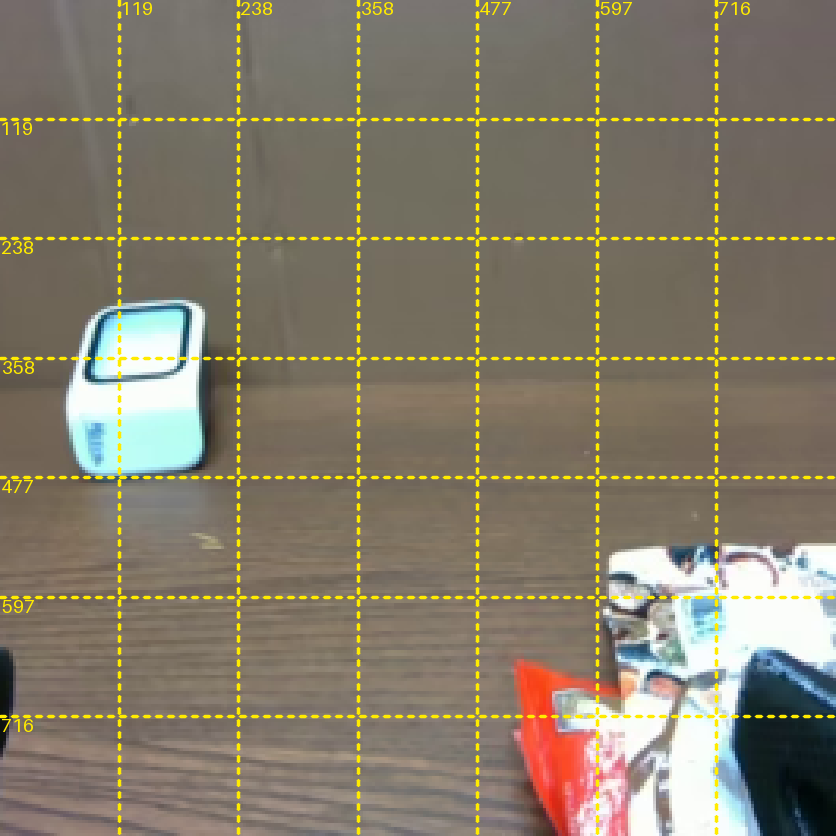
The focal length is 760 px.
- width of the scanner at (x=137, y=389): 9cm.
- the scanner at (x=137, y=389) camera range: 51cm.
